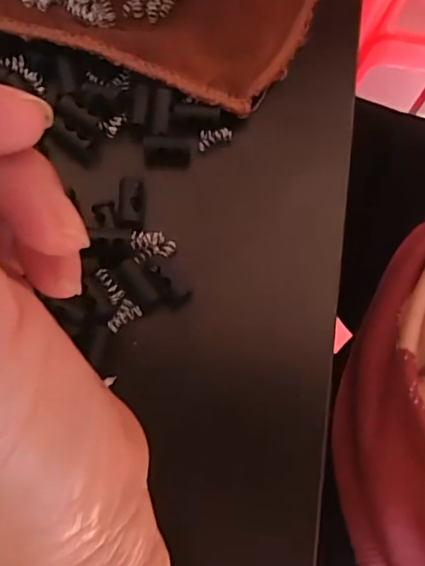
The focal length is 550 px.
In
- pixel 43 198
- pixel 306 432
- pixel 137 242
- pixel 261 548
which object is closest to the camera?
pixel 43 198

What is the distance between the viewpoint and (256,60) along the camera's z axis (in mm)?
220

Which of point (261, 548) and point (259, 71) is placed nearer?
point (259, 71)

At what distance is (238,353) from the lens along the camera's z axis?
398 millimetres

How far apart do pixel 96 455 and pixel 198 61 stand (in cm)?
15.6

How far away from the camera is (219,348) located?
39.8 cm

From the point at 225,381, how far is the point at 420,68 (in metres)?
0.88

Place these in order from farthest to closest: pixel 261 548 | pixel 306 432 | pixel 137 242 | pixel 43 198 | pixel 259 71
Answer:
pixel 306 432 → pixel 261 548 → pixel 259 71 → pixel 137 242 → pixel 43 198

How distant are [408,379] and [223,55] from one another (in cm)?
19.0

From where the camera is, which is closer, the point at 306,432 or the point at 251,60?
the point at 251,60

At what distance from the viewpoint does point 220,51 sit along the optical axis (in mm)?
220

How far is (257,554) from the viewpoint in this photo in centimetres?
30.5

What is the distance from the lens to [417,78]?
1.05 metres

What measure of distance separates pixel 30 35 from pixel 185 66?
0.202 feet

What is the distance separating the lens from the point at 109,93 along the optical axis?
207mm

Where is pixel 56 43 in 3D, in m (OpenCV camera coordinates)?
(-0.061, -0.093, 0.210)

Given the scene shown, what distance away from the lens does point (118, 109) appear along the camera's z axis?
8.20 inches

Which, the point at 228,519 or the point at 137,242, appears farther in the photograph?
the point at 228,519

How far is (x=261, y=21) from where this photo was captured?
9.03 inches

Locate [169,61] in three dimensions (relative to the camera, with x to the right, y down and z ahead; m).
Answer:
(-0.017, -0.087, 0.213)

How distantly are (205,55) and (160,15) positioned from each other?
3.0 cm

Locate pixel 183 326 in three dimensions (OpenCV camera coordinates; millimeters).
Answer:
(-22, 32, 398)

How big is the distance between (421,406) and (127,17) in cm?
23.3
